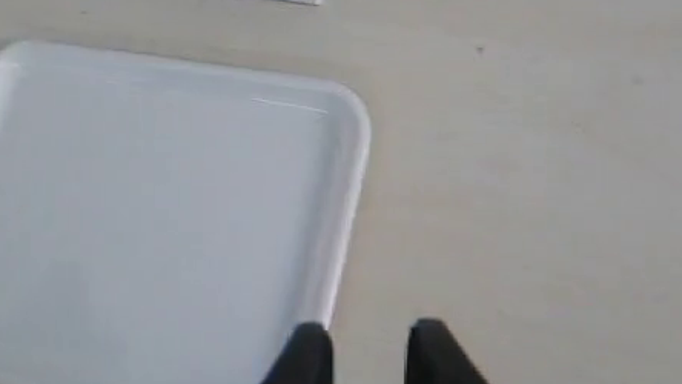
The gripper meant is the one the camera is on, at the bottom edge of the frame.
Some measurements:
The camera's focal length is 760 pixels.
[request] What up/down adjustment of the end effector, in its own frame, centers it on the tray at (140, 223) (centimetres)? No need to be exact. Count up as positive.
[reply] -10
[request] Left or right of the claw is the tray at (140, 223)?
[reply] left
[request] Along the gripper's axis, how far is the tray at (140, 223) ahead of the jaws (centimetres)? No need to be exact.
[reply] 28
